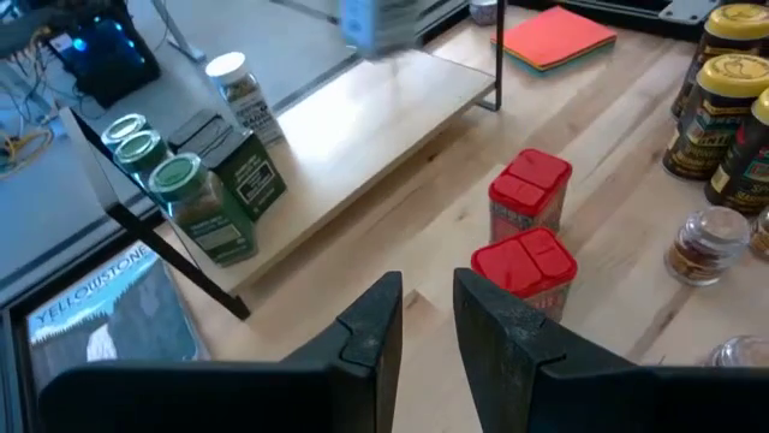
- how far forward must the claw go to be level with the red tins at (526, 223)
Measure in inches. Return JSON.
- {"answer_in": 7.7}
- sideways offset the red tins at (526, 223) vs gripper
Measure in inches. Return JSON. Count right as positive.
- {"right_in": 4.0}
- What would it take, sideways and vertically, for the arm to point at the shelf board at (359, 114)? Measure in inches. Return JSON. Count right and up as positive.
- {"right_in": -1.8, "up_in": 0.5}
